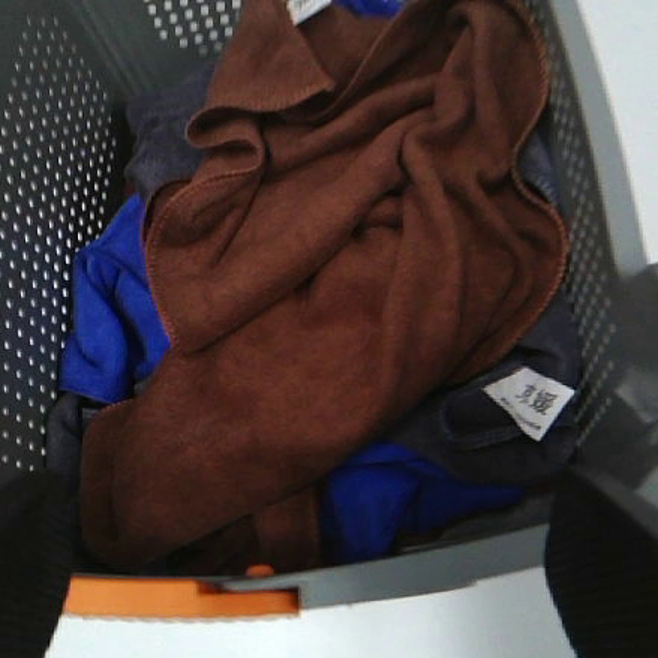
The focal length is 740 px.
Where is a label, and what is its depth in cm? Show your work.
Location: (529, 402)
Edge pixels: (504, 378), (557, 417)
Span in pixels = sqrt((557 - 504)^2 + (417 - 378)^2) = 66 px
Physical span: about 2.8 cm
Distance = focal length * physical span / span in pixels = 740 * 2.8 / 66 = 31.4 cm
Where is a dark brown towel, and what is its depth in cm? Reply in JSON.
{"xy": [340, 285], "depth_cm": 32.1}
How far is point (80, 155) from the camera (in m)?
0.421
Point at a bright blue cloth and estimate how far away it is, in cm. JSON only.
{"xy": [108, 337], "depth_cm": 36.9}
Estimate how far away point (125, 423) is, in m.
0.325
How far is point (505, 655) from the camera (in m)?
0.356
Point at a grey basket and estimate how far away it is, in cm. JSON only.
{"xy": [11, 255], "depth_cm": 33.7}
